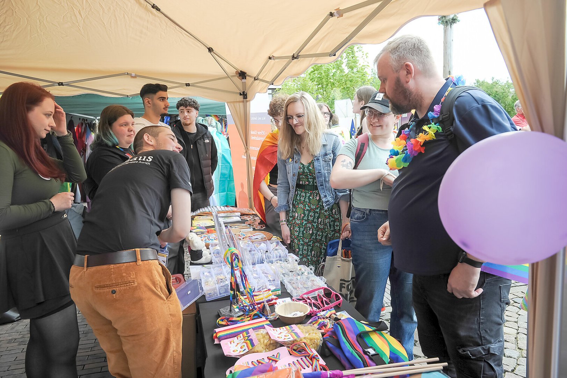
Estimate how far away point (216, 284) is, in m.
1.823
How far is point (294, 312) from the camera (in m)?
1.516
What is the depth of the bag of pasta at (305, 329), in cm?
127.8
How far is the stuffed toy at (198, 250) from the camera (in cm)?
230.5
